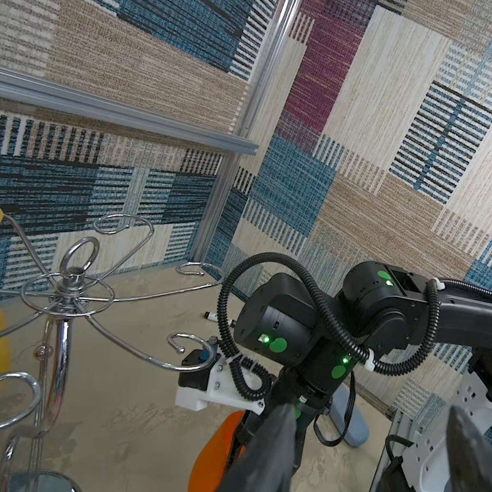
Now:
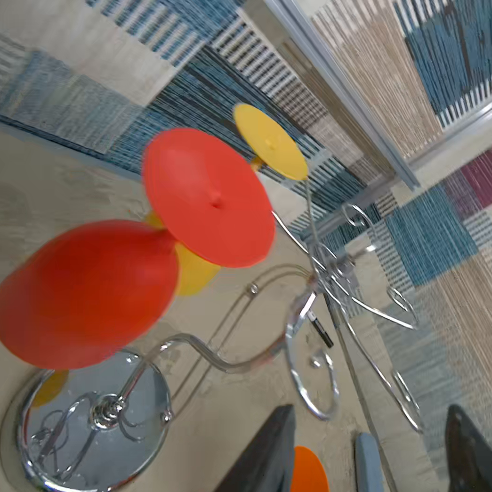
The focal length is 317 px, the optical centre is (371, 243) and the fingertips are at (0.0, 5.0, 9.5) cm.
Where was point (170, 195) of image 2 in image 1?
out of view
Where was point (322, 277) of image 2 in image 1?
[61, 303]
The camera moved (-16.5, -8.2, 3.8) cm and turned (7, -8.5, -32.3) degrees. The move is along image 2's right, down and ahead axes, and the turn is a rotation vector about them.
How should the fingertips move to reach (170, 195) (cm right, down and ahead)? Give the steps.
Match in image 1: out of view, so can't triangulate
Depth ≈ 14.4 cm
Right of the camera ≈ -9.1 cm
Down from the camera ≈ -2.0 cm
From the fingertips = (right, down, depth) - fingertips = (-9.1, -2.0, 14.4) - (0.0, 5.0, 9.5) = (-9.1, -7.0, 4.9) cm
Would closing now pinch that exact spot? no
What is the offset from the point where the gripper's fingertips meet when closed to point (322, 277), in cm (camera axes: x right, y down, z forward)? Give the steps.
Match in image 1: (61, 303)
Lens distortion: small
Corrected for the turn = (61, 303) rotated by (-7, 8.5, 32.3) degrees = (145, 188)
Shift in x = 145 - 322 = -177 px
Pixels from centre = 145 - 371 = -226 px
Depth = (focal length * move right - pixels from centre * move ahead) / shift = (317 * (-16.5) - (-226) * 3.8) / (-177) = (-5230.5 - (-858.8)) / (-177) = -4371.7 / (-177) = 24.7 cm
Right of the camera ≈ -3.8 cm
Down from the camera ≈ 2.5 cm
From the fingertips = (right, down, depth) - fingertips = (-3.8, 2.5, 24.7) - (0.0, 5.0, 9.5) = (-3.8, -2.5, 15.2) cm
Would closing now pinch that exact spot? no
